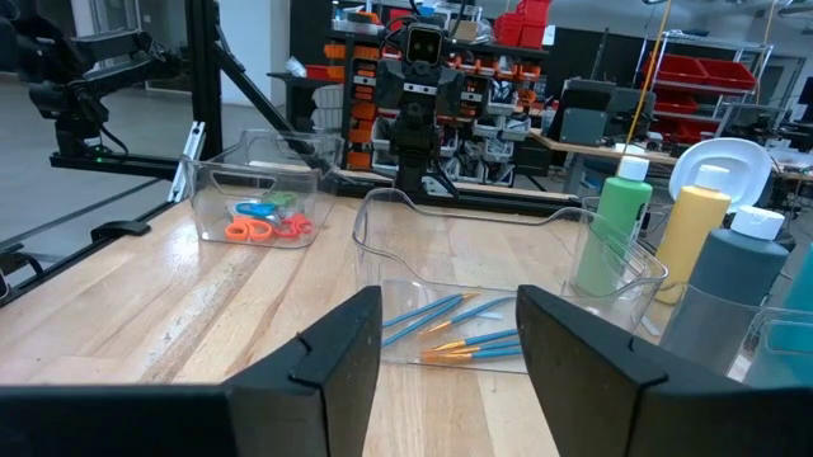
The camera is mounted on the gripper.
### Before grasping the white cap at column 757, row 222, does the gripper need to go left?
no

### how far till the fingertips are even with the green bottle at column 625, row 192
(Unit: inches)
13 in

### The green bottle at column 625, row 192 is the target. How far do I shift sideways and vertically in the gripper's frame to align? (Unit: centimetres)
22 cm right, 6 cm down

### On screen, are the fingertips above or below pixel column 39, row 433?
above

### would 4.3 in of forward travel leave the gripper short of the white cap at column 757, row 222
yes

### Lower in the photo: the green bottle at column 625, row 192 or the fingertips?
the fingertips

